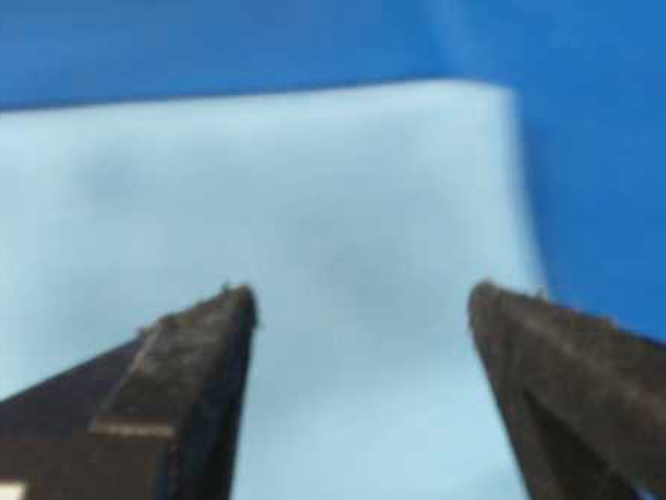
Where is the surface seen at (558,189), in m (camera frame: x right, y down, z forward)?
(0.075, -0.020, 0.326)

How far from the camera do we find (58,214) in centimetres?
29.1

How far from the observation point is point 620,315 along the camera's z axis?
31.1cm

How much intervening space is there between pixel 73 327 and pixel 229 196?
6.4 centimetres

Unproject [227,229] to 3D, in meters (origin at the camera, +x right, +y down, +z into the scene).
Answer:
(-0.033, -0.007, 0.301)

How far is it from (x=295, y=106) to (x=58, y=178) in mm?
81

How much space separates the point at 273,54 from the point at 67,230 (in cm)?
9.4

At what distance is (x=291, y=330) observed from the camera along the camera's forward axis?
29.3cm

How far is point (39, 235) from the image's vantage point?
0.938ft

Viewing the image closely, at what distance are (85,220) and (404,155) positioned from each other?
105 millimetres

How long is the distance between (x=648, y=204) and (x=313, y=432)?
0.137m

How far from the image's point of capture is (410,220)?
0.311m

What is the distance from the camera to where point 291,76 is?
0.327 m

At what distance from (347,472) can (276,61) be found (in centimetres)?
13.9

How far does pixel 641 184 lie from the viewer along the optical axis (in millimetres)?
329

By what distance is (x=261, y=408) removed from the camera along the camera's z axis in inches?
11.18

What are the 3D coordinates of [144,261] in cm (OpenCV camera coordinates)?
(-5.8, 0.4, 29.2)

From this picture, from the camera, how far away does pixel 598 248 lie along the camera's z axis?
31.9 cm
